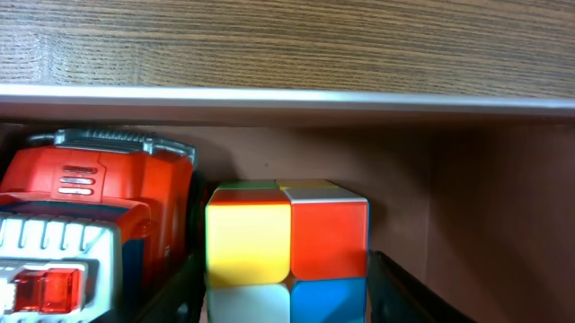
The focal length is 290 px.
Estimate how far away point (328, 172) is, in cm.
14.0
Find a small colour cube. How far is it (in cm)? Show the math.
Pixel: (248, 213)
Edges: (206, 238), (289, 238)
Apparent size = 289 - 206 = 83 px
Actual size: about 2.4 cm
Depth = focal length * actual size / apparent size = 290 * 2.4 / 83 = 8.4 cm
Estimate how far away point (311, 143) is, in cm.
13.8
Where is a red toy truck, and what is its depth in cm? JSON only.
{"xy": [94, 187], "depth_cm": 8.2}
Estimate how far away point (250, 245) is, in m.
0.09
